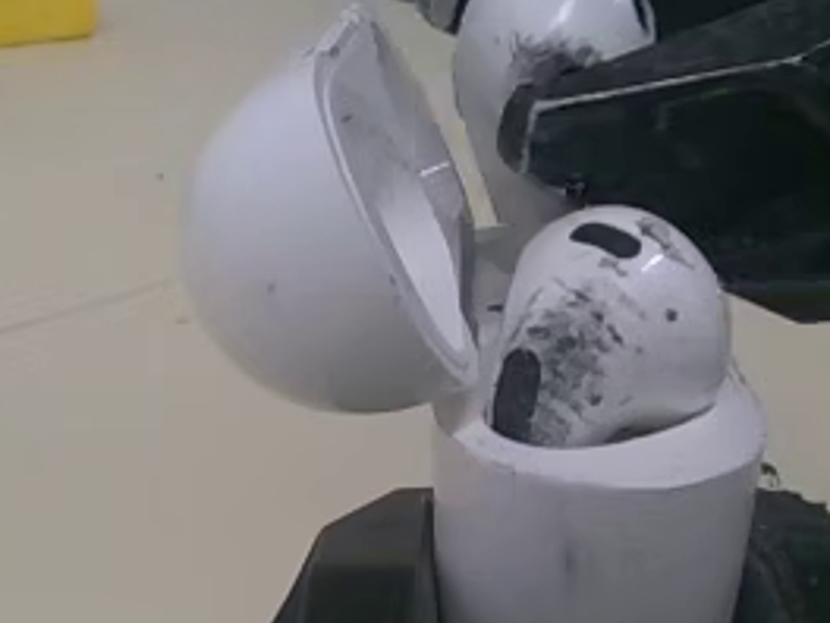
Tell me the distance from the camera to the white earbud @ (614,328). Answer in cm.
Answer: 7.1 cm
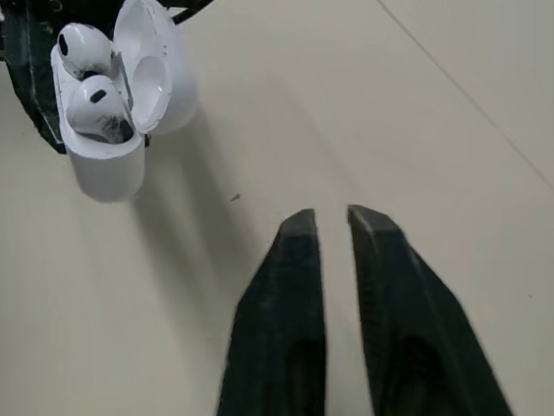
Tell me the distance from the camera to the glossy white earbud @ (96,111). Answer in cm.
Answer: 10.1 cm
